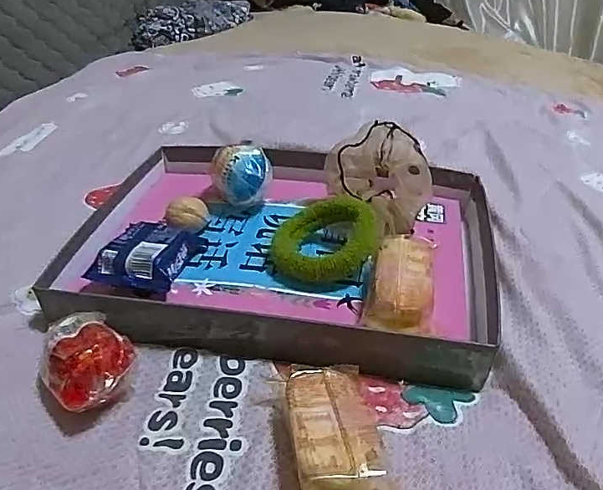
From the camera, how far is pixel (389, 321) (cm)?
30.6
between pixel (493, 284) and the wafer pack near (339, 450) which is further from camera
pixel (493, 284)
Pixel (290, 62) closer than pixel (543, 216)?
no
How far apart, point to point, are pixel (543, 216) and the wafer pack near (339, 450) (cm)?
34.1
Estimate depth: pixel (252, 134). (Unit: cm)
56.9
